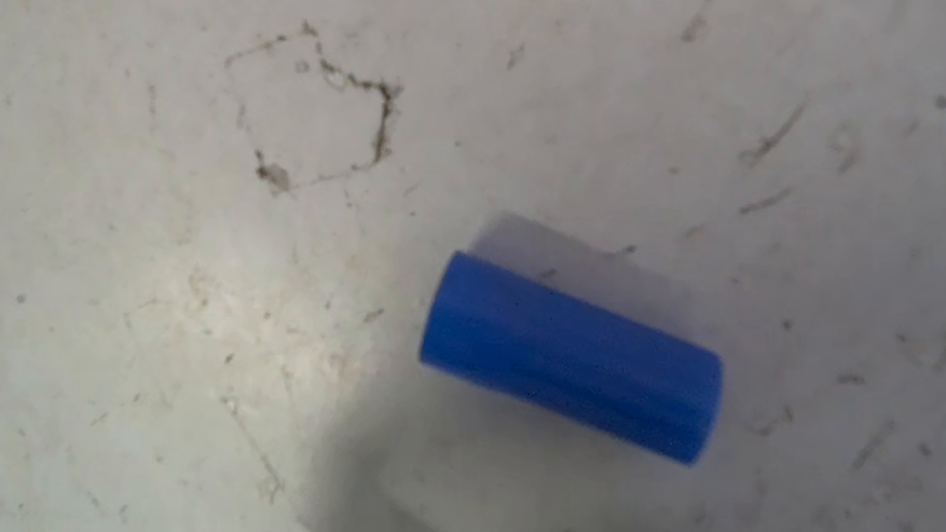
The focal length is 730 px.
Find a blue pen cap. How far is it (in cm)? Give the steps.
Position in the image: (511, 338)
Endpoints: (432, 303), (715, 416)
Size in pixels = sqrt((715 - 432)^2 + (416 - 303)^2) = 305 px
True size ≈ 3.6 cm
Distance from the camera = focal length * true size / size in pixels = 730 * 3.6 / 305 = 8.6 cm
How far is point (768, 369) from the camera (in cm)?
9.0
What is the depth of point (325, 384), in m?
0.105
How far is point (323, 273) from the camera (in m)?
0.102
